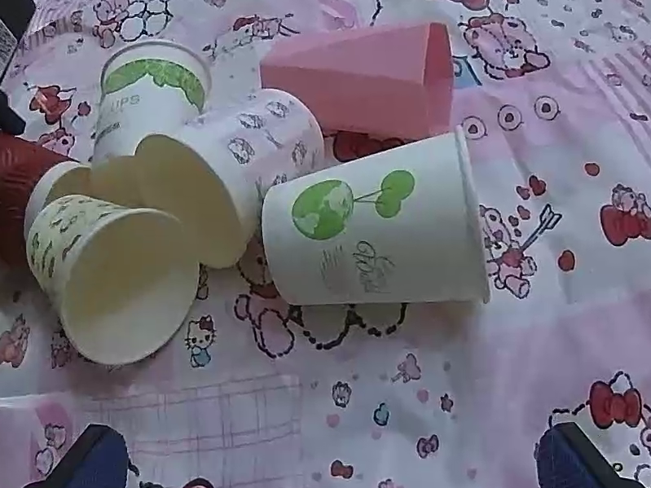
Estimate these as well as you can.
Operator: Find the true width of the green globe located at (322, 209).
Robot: 1.0 in.
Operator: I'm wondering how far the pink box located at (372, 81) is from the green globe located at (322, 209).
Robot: 3.3 in.
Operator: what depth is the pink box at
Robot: 8.8 in.
